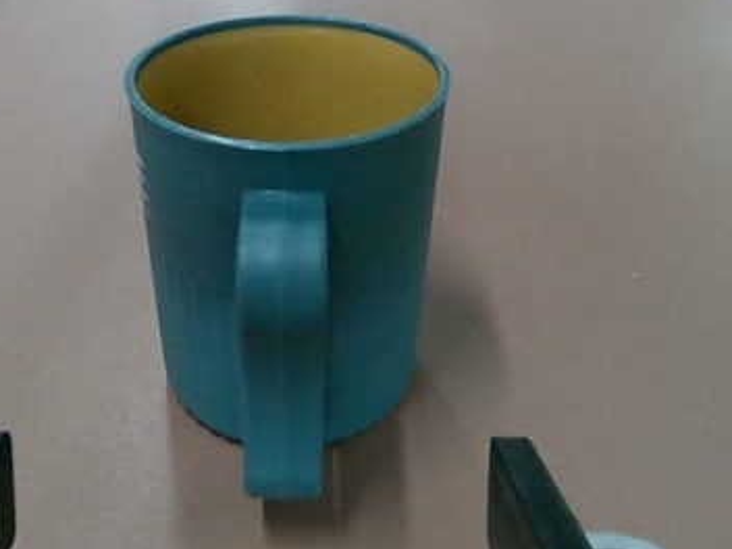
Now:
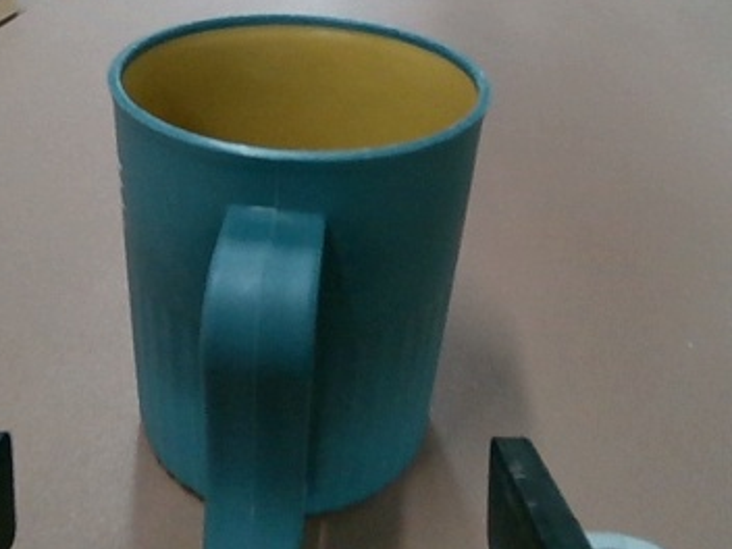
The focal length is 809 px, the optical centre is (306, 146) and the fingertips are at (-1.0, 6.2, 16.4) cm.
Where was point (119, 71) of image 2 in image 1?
[133, 80]
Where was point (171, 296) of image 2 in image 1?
[197, 270]
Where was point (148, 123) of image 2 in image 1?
[165, 126]
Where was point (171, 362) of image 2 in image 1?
[199, 328]
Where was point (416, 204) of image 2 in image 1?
[397, 178]
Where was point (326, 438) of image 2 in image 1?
[335, 380]
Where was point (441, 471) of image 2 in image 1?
[429, 397]
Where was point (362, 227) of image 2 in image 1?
[356, 201]
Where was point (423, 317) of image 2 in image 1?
[407, 272]
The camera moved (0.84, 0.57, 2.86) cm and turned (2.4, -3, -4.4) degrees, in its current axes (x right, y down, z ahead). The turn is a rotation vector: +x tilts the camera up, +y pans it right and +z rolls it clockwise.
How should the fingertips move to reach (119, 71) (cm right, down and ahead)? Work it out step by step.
Match in image 1: (133, 80)
Lens distortion: small
Corrected for the turn = (133, 80) rotated by (-2.4, 3, 4.4) degrees = (181, 103)
Disparity in x = 181 − 119 = 62 px
Pixels from centre = 181 − 306 = -125 px
Depth = (focal length × move right − pixels from centre × move ahead) / disparity = (809 × 0.84 − (-125) × 2.86) / 62 = (679.56 − (-357.5)) / 62 = 1037.06 / 62 = 16.7 cm
Right of the camera = (x − centre x) × depth / focal length = (119 − 306) × 16.7 / 809 = -3.9 cm
Down from the camera = (y − centre y) × depth / focal length = (71 − 146) × 16.7 / 809 = -1.5 cm
From the fingertips = (right, down, depth) − fingertips = (-3.9, -1.5, 16.7) − (-1.0, 6.2, 16.4) = (-2.9, -7.7, 0.3) cm
Would closing now pinch that exact spot? no
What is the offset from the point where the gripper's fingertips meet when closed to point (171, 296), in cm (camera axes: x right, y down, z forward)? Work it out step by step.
Match in image 1: (197, 270)
Lens distortion: small
Corrected for the turn = (197, 270) rotated by (-2.4, 3, 4.4) degrees = (229, 297)
Disparity in x = 229 − 171 = 58 px
Pixels from centre = 229 − 306 = -77 px
Depth = (focal length × move right − pixels from centre × move ahead) / disparity = (809 × 0.84 − (-77) × 2.86) / 58 = (679.56 − (-220.22)) / 58 = 899.78 / 58 = 15.5 cm
Right of the camera = (x − centre x) × depth / focal length = (171 − 306) × 15.5 / 809 = -2.6 cm
Down from the camera = (y − centre y) × depth / focal length = (296 − 146) × 15.5 / 809 = 2.9 cm
From the fingertips = (right, down, depth) − fingertips = (-2.6, 2.9, 15.5) − (-1.0, 6.2, 16.4) = (-1.6, -3.3, -0.9) cm
Would closing now pinch that exact spot? no
